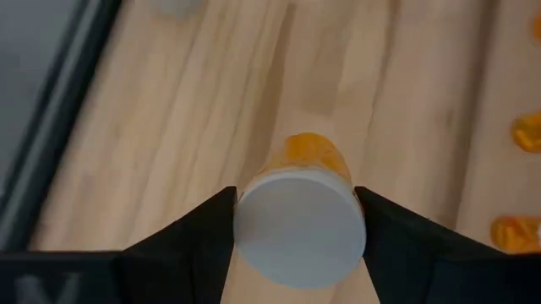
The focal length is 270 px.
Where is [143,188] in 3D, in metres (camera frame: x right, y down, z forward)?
(-0.169, 0.045, 0.357)

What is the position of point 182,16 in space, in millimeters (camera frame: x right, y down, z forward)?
(-132, -203, 399)

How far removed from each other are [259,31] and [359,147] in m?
0.210

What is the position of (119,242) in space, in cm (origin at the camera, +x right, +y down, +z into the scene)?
(-19.5, 11.3, 34.7)

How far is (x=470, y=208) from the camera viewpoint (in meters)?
0.268

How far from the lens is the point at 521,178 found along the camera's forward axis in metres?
0.266

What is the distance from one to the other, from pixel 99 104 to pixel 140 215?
0.174 metres

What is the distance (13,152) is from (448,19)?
613 millimetres

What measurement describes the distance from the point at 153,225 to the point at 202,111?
0.159 meters

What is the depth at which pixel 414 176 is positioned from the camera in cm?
31.9

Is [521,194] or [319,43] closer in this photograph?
[521,194]

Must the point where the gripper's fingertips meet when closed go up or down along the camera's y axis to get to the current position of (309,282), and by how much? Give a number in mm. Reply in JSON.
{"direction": "down", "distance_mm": 26}

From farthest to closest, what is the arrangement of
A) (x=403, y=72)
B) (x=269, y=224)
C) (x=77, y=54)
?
(x=77, y=54) > (x=403, y=72) > (x=269, y=224)

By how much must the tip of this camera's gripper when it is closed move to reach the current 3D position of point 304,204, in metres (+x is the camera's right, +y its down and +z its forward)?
(0.001, -0.002, -0.017)

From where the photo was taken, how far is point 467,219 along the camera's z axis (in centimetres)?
26.7

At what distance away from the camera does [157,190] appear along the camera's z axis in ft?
1.162

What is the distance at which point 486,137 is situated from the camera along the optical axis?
0.908 ft

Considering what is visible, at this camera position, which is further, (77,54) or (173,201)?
(77,54)

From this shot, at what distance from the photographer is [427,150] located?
1.059 ft

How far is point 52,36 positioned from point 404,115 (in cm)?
51.6

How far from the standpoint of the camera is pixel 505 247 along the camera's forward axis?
0.250 meters

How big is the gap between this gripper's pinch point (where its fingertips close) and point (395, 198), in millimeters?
249

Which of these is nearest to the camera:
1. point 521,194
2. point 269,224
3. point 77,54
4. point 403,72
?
point 269,224

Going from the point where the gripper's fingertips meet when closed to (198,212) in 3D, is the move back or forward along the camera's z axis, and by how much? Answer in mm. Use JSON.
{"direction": "back", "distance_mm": 29}

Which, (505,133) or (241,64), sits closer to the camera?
(505,133)

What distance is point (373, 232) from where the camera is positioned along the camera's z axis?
87 mm

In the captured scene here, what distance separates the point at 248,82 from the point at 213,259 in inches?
12.55
